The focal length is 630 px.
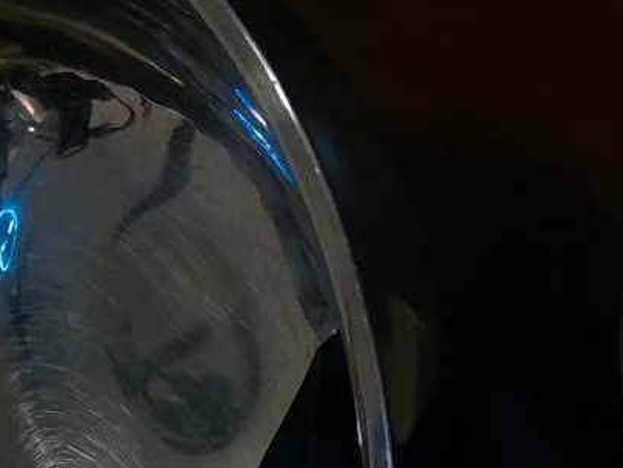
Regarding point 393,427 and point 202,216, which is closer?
point 393,427

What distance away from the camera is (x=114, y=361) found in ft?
0.457

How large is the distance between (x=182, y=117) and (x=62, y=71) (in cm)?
3.1

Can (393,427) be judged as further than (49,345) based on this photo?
No

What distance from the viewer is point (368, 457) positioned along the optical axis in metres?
0.067

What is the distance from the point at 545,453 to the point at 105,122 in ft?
0.363

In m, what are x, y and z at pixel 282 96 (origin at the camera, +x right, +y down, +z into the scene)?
(-0.003, -0.014, 0.066)

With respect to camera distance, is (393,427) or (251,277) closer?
(393,427)

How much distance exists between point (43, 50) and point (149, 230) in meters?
0.044

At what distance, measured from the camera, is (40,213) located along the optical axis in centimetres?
14.9

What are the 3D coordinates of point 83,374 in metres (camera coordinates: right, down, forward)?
(-0.053, 0.033, 0.145)

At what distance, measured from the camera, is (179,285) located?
130mm

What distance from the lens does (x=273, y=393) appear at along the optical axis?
12.0 cm

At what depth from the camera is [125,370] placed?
138 mm

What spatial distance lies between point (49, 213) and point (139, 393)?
4.8 cm

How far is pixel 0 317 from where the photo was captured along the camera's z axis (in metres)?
0.156

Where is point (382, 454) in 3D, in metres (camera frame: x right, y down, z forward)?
(0.008, 0.024, 0.066)

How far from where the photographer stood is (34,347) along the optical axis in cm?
15.2

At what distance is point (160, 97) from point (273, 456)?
0.083 m

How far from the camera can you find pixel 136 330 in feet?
0.445

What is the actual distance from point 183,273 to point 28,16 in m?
0.061
